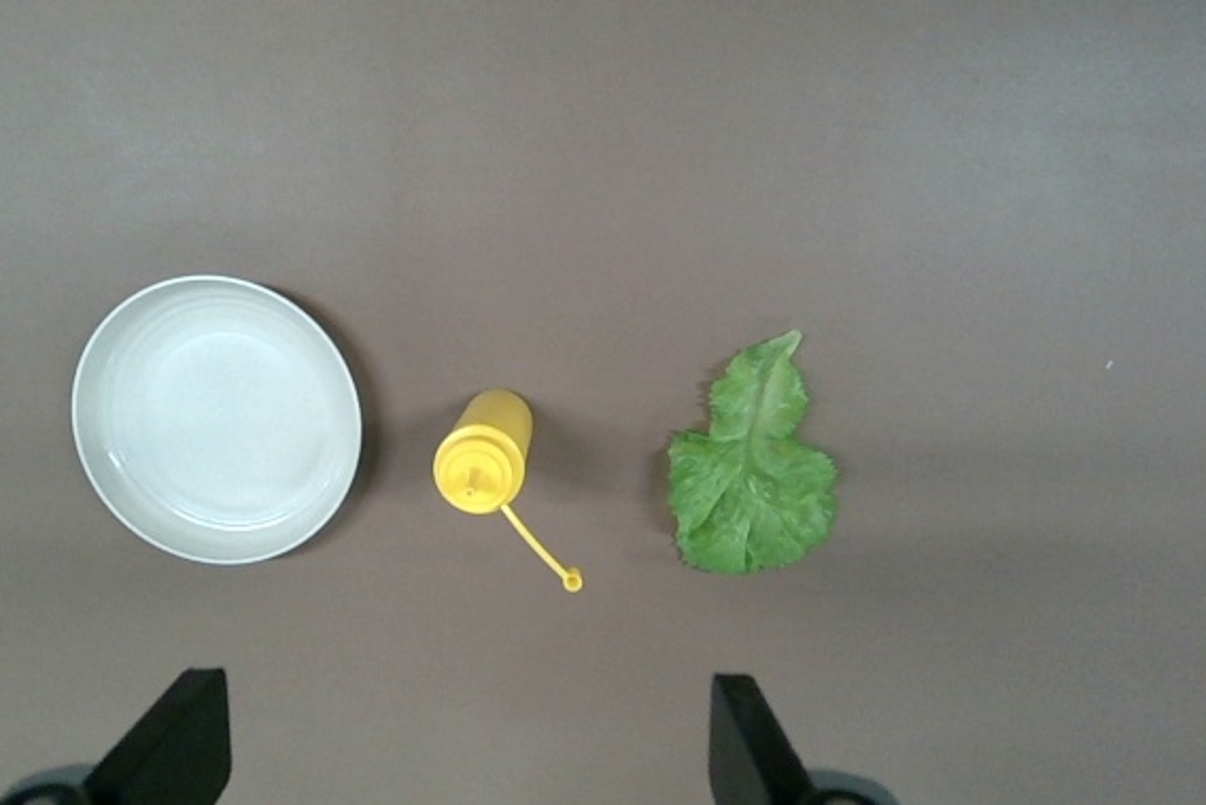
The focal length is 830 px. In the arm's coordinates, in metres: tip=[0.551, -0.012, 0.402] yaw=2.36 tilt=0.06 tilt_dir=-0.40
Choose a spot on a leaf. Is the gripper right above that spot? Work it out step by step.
Leaf: pixel (750, 491)
Where the gripper would land: (541, 401)
Gap right in the image ≈ 0.140 m
Gap up in the image ≈ -0.060 m
Image right, in the arm's axes = (cos(yaw), sin(yaw)) = (cos(2.36), sin(2.36)) = (-0.710, 0.704)
Image up, in the arm's axes = (-sin(yaw), cos(yaw)) = (-0.704, -0.710)
Move = gap right · image right + gap up · image up = 0.140 · (-0.710, 0.704) + (-0.060) · (-0.704, -0.710) = (-0.057, 0.141) m
Goal = tip + move = (0.551, -0.012) + (-0.057, 0.141) = (0.494, 0.129) m
Distance to move = √((-0.057)² + 0.141²) = 0.152 m
Lined up (within 0.02 m)? 0.152 ≥ 0.02, so no
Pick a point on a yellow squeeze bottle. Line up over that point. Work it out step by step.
Yellow squeeze bottle: pixel (480, 455)
Where the gripper would land: (541, 401)
Gap right in the image ≈ -0.025 m
Gap up in the image ≈ -0.006 m
Image right, in the arm's axes = (cos(yaw), sin(yaw)) = (cos(2.36), sin(2.36)) = (-0.710, 0.704)
Image up, in the arm's axes = (-sin(yaw), cos(yaw)) = (-0.704, -0.710)
Move = gap right · image right + gap up · image up = -0.025 · (-0.710, 0.704) + (-0.006) · (-0.704, -0.710) = (0.022, -0.013) m
Goal = tip + move = (0.551, -0.012) + (0.022, -0.013) = (0.573, -0.025) m
Distance to move = √(0.022² + (-0.013)²) = 0.026 m
Already lined up (within 0.02 m)? 0.026 ≥ 0.02, so no
